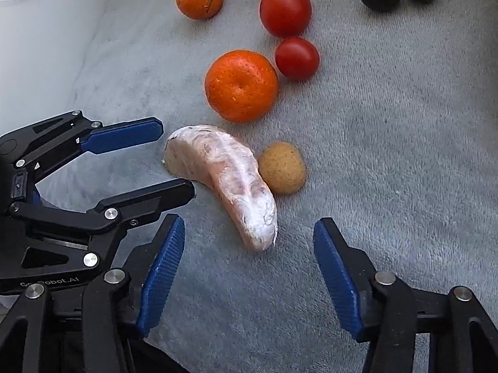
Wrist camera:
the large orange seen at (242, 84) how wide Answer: 0.040 m
